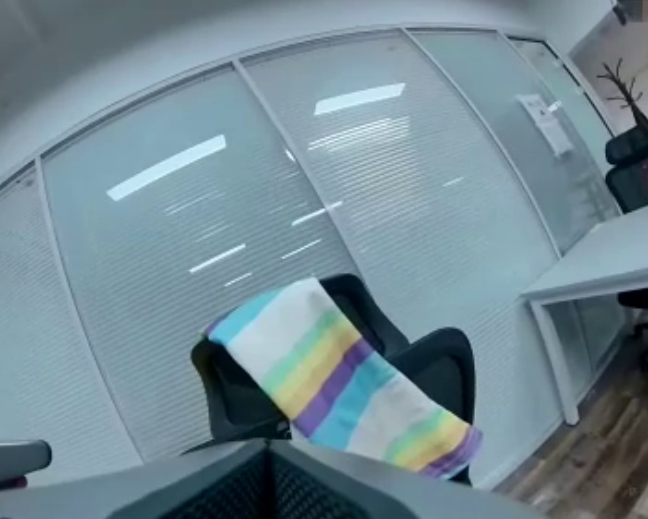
**what is distance of the spot at pixel 200,215 to the camera
(Unit: millimetres) Just the number.**
980

**what is distance of the chair seen at 224,399 to the camera
(Unit: millimetres) Just the number.**
380

**what is distance of the spot at pixel 139,148 to the camera
(Unit: millimetres) Just the number.**
998

